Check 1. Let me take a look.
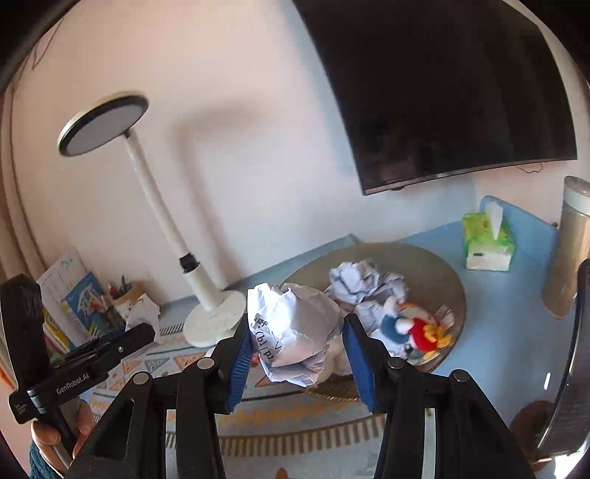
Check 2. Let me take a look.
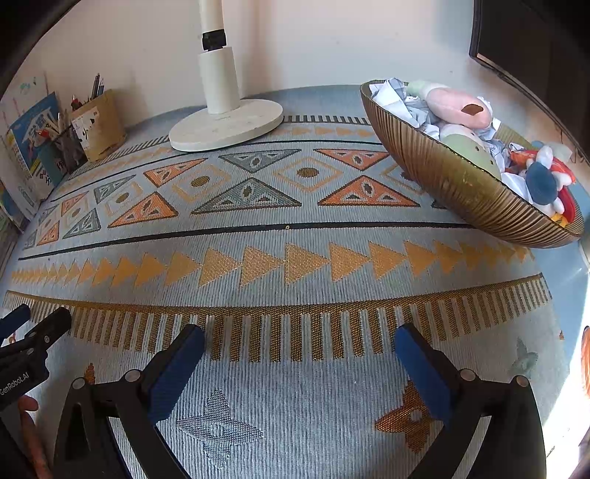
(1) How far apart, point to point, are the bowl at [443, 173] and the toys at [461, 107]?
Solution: approx 62 mm
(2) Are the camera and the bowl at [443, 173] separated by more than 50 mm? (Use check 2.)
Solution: Yes.
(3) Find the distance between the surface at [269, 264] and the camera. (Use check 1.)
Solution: I'd say 517 mm.
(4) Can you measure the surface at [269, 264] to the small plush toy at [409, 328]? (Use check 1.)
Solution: Around 375 mm.
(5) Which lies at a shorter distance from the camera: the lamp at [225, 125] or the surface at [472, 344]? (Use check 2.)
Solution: The nearer one is the surface at [472, 344].
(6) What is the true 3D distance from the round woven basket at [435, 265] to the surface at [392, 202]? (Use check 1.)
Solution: About 219 mm apart.
